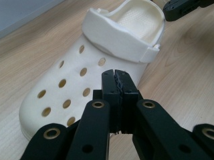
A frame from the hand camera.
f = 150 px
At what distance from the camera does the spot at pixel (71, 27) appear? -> 248 millimetres
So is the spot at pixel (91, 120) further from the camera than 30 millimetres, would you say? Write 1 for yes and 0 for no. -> 1
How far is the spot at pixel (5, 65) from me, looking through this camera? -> 199 millimetres
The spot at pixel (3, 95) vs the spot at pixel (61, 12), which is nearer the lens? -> the spot at pixel (3, 95)
